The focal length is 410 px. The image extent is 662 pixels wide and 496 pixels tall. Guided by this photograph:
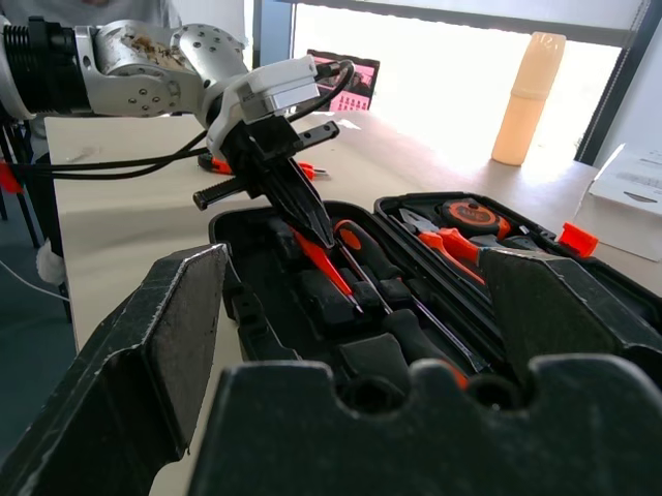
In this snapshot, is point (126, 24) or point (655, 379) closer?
point (655, 379)

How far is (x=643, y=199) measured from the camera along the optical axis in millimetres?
393

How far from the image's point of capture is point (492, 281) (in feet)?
0.316

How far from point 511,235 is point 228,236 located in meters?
0.263

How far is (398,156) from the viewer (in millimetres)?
599

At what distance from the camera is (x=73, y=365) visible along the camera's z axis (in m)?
0.057

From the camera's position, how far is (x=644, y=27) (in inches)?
24.64

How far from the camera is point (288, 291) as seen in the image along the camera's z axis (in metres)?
0.276

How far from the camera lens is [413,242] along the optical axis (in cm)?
31.2

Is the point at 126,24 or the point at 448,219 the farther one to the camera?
the point at 448,219

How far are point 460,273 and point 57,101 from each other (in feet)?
1.008

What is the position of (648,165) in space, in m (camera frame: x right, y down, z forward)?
(0.392, -0.095, 0.487)

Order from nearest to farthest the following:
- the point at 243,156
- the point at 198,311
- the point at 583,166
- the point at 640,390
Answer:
the point at 640,390 < the point at 198,311 < the point at 243,156 < the point at 583,166

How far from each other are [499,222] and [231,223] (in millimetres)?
250

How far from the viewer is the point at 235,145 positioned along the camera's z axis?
0.283 meters

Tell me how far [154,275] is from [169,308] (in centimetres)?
1.0

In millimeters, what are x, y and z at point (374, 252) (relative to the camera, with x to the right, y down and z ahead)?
(37, 6, 301)

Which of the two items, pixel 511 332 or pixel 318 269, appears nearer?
pixel 511 332

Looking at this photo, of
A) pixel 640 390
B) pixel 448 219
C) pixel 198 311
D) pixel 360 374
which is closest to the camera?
pixel 640 390

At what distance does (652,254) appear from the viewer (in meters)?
0.386

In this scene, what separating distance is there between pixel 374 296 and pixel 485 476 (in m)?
0.222

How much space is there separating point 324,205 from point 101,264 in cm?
17.2

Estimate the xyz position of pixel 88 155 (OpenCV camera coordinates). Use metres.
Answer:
(-0.270, -0.101, 0.462)
